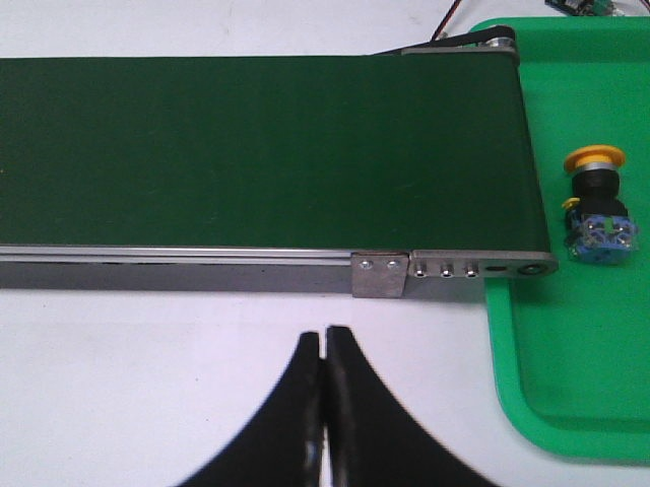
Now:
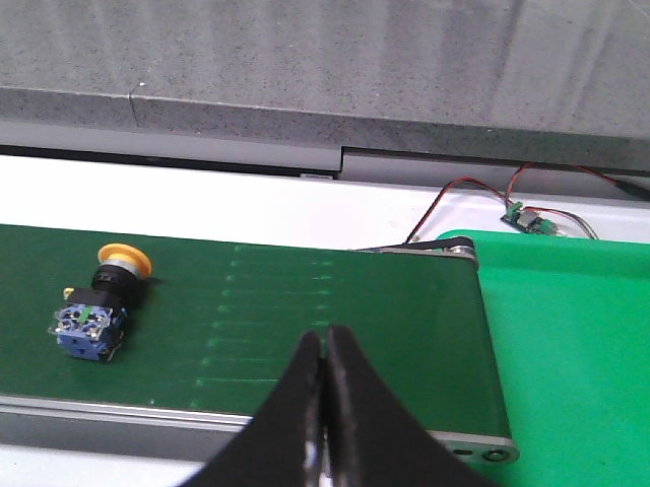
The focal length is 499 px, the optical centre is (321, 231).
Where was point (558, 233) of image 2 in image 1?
[614, 13]
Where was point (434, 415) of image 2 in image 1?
[465, 234]
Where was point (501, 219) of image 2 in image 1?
[545, 2]
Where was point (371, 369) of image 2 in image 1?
on the gripper
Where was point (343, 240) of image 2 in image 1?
[358, 45]
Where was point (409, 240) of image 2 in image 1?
[436, 37]
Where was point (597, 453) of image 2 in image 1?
[639, 257]
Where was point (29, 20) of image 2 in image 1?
out of view
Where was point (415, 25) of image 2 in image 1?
out of view
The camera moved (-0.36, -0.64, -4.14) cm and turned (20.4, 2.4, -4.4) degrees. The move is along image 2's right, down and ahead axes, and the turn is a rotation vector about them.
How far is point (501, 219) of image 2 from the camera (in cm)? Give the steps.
In image 1: (545, 2)
Lens distortion: small
Corrected for the turn = (545, 2) rotated by (-20.4, -2.4, 4.4) degrees = (512, 211)
Parallax in x = 512 - 501 = 11 px
Pixels from centre = 512 - 321 = 191 px
Depth = (focal length * move right - pixels from centre * move ahead) / parallax = (499 * (-0.36) - 191 * (-4.14)) / 11 = (-179.64 - (-790.74)) / 11 = 611.1 / 11 = 55.6 cm
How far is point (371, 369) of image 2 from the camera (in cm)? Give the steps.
In image 1: it moves with the camera, so can't triangulate
Estimated depth: about 9.0 cm
